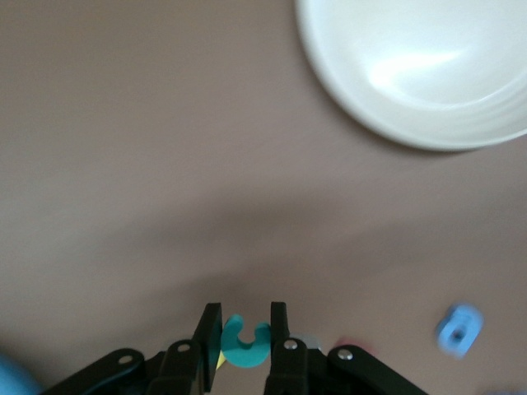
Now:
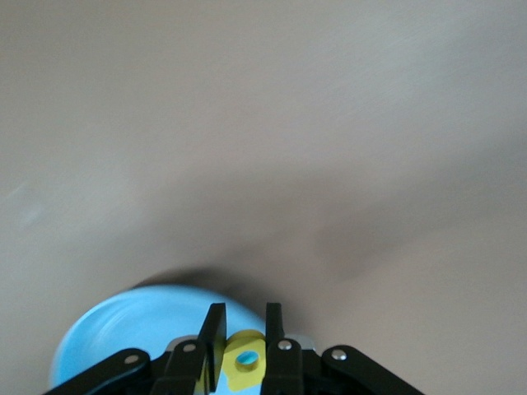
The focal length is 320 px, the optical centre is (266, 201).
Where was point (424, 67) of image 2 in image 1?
[182, 198]
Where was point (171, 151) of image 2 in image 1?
out of view
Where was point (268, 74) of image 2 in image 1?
[64, 182]
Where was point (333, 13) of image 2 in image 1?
[114, 144]
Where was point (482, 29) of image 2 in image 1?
[226, 176]
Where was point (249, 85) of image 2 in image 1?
[49, 188]
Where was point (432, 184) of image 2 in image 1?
[187, 291]
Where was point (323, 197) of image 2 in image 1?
[101, 286]
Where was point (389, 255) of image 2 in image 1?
[153, 343]
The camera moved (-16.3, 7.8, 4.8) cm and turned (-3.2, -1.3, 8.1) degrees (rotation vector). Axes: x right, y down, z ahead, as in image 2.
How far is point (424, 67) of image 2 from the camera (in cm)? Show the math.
Match in image 1: (182, 198)
Lens distortion: small
With the camera's turn undone = (182, 198) rotated by (3.2, 1.3, -8.1) degrees = (189, 192)
Disparity in x = 189 - 424 = -235 px
Pixels from centre = 189 - 266 = -77 px
Depth = (focal length * move right - pixels from centre * move ahead) / disparity = (320 * (-16.3) - (-77) * 4.8) / (-235) = (-5216 - (-369.6)) / (-235) = -4846.4 / (-235) = 20.6 cm
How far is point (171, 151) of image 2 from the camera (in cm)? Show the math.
Match in image 1: out of view, so can't triangulate
Estimated depth: about 23.1 cm
